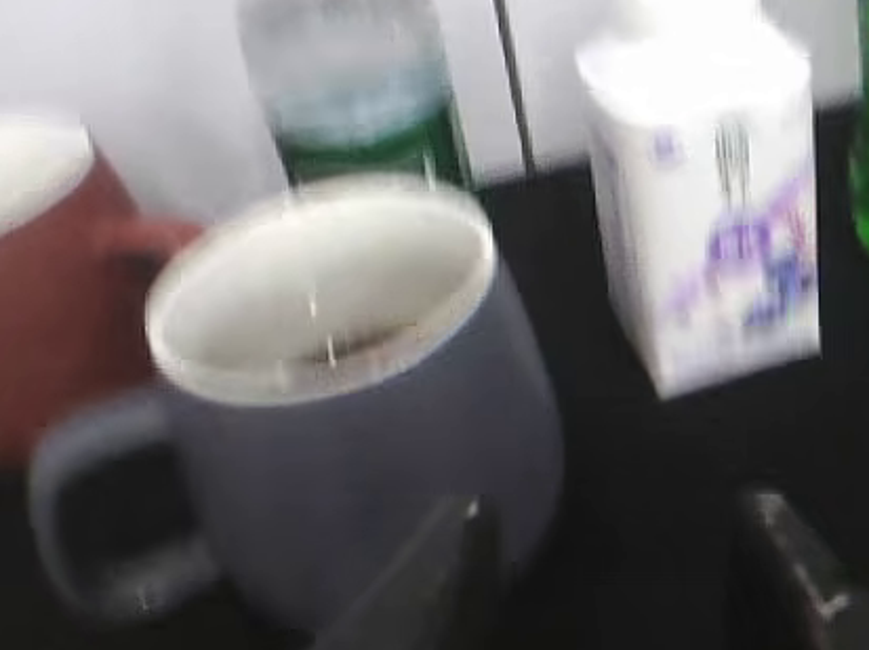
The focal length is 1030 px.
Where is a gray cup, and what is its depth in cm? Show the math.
Position in the image: (354, 379)
Opposite edges: (29, 502), (533, 336)
Span in the image = sqrt((533 - 29)^2 + (502 - 336)^2) = 531 px
Real span ≈ 10.7 cm
Distance = focal length * real span / span in the image = 1030 * 10.7 / 531 = 20.8 cm
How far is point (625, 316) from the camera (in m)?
0.308
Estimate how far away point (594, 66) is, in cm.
27.3
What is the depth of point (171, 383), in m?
0.197
